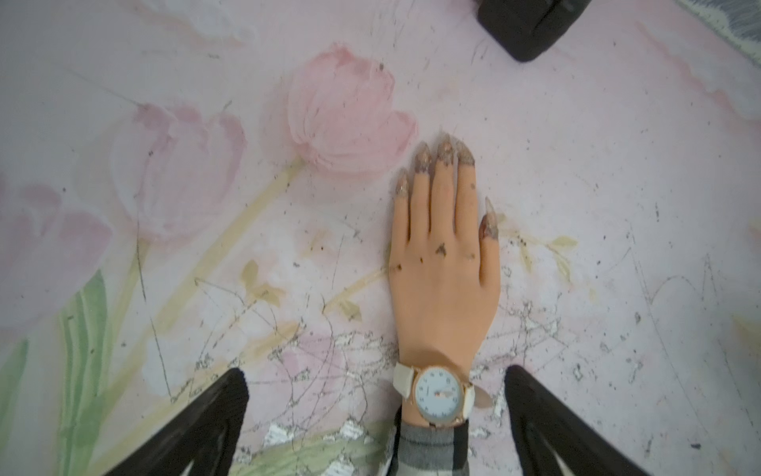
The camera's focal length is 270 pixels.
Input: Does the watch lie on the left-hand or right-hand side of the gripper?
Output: right
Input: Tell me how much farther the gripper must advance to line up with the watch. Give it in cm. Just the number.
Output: 5.0
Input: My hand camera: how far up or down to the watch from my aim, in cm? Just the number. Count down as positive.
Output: 7.4
